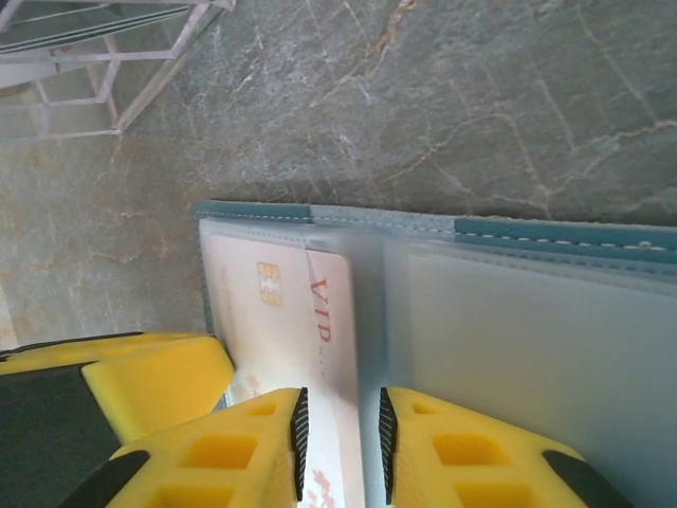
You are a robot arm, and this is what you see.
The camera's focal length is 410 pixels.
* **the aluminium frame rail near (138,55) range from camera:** 125mm.
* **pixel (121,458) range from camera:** 61mm.
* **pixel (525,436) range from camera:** 67mm.
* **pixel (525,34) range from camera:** 69mm.
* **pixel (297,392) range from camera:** 85mm.
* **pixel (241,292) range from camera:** 118mm.
